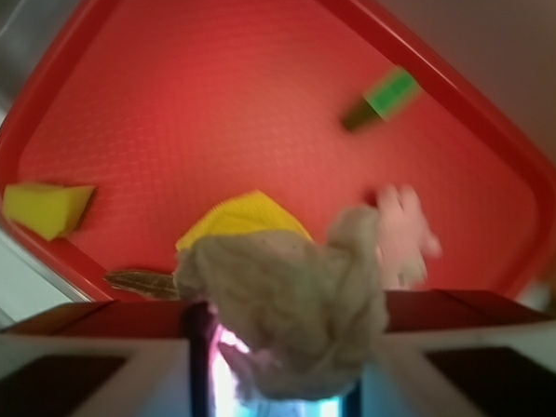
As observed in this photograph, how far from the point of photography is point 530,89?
230 millimetres

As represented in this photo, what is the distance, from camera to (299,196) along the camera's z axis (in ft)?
0.806

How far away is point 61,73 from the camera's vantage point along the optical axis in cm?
22.5

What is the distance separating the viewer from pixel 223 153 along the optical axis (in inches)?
9.44

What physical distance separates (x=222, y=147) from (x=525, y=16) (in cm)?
26.3

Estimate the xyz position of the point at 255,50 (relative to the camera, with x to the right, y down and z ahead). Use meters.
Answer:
(-0.017, -0.121, 0.231)

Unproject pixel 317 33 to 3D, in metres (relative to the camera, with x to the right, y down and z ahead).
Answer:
(0.030, -0.133, 0.230)

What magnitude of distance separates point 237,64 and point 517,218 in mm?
263

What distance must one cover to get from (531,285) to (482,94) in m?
0.169

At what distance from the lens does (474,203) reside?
0.251 metres

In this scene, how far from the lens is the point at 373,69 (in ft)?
0.771

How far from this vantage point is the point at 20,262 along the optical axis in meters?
0.250

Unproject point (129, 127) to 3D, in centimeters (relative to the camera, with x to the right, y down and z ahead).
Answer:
(-11.7, -6.5, 23.5)

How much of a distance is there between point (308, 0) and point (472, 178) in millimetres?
191

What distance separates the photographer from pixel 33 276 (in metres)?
0.252

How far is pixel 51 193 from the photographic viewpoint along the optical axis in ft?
0.701

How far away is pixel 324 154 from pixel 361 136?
0.106 feet

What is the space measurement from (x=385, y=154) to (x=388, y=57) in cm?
7.4
